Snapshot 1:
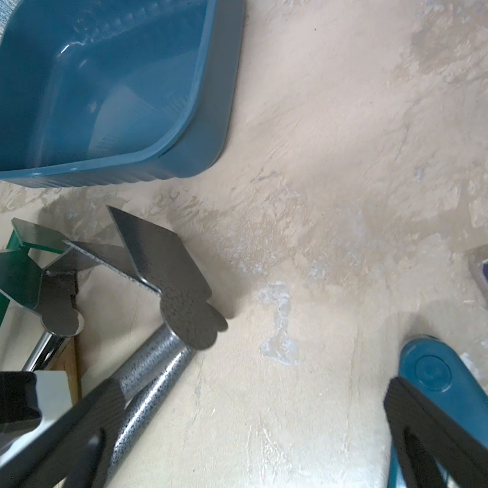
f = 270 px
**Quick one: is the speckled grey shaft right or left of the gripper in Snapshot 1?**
Left

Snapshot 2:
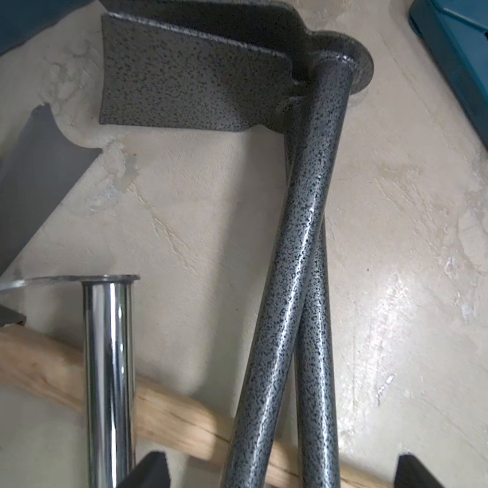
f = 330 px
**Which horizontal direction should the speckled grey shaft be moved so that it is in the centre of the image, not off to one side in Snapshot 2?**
Left

